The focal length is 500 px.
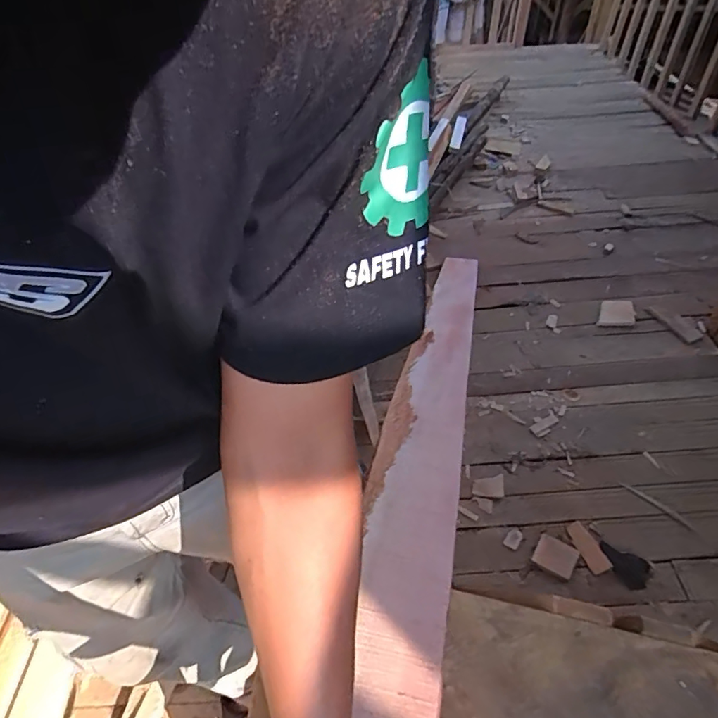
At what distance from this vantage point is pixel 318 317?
238 mm

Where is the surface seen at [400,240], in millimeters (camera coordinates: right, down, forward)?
(21, -59, 249)

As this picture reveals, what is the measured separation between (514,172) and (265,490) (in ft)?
7.913

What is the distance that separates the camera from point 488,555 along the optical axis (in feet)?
3.829

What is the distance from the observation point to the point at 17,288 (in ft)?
0.611

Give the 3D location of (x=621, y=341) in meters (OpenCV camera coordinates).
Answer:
(0.820, -0.054, 1.577)

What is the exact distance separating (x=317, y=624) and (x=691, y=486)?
128.2 centimetres

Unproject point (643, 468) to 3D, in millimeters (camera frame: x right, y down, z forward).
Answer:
(723, 278, 1281)

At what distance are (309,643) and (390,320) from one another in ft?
0.605

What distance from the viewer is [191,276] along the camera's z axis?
21.8 centimetres

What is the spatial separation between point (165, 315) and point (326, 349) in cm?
7.6

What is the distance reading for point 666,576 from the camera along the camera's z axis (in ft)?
3.562

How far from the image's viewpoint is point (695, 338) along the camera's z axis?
156.5 cm

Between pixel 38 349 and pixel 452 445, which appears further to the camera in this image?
pixel 452 445

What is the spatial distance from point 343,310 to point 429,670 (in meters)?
0.331

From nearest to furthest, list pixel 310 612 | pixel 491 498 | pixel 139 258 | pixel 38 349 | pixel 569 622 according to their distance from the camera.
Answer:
pixel 139 258 → pixel 38 349 → pixel 310 612 → pixel 569 622 → pixel 491 498

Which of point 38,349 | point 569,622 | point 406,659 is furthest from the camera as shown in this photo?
point 569,622

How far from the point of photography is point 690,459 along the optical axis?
4.202ft

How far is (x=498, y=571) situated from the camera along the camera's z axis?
3.730 ft

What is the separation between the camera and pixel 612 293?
175.9 cm

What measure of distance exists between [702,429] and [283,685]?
1425mm

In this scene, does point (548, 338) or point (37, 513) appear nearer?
point (37, 513)

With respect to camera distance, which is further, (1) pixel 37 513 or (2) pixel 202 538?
(2) pixel 202 538
